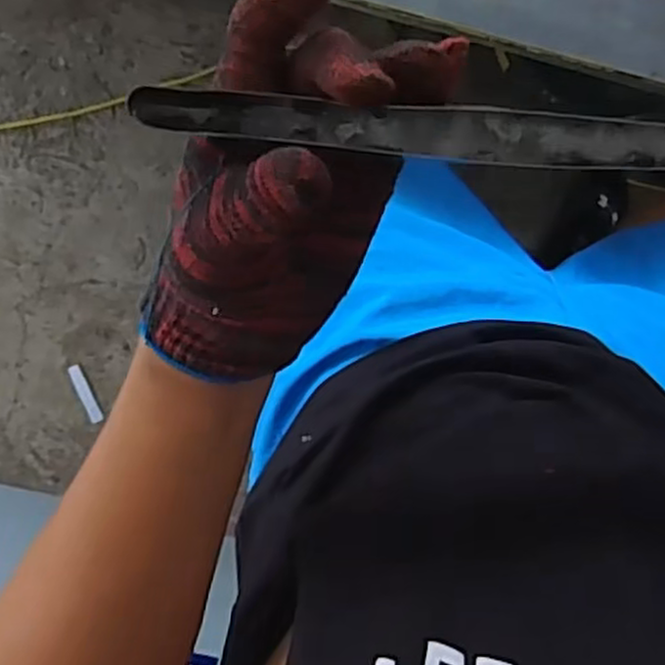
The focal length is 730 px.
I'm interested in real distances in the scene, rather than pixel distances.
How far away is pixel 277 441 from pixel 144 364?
0.18m

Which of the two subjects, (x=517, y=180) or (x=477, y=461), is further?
(x=517, y=180)

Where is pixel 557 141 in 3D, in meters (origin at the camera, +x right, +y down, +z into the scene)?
(0.098, -0.083, 0.302)

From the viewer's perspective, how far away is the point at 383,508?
37.3 centimetres

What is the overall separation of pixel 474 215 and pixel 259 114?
0.32 meters

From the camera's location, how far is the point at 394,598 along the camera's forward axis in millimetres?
320

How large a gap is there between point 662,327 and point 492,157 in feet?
0.94

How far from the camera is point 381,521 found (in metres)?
0.36

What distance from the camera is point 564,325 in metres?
0.48

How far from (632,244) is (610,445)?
246 mm

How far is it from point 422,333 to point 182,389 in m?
0.20

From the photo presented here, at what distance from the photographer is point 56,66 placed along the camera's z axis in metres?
1.23

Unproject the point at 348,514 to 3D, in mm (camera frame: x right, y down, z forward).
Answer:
(10, 87, 379)

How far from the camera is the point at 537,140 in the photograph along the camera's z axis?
0.988 feet

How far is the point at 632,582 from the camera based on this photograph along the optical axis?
332 millimetres

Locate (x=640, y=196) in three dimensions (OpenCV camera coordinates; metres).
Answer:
(0.522, -0.229, 1.166)

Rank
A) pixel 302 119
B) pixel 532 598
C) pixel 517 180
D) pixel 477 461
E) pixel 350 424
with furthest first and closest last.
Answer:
pixel 517 180
pixel 350 424
pixel 477 461
pixel 532 598
pixel 302 119

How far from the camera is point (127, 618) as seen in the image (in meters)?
0.34

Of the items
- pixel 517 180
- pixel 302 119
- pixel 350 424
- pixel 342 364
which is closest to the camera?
pixel 302 119

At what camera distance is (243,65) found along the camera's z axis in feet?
0.90

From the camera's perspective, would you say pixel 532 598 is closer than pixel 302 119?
No

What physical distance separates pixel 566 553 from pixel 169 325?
204mm

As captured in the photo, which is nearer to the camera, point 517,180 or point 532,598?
point 532,598
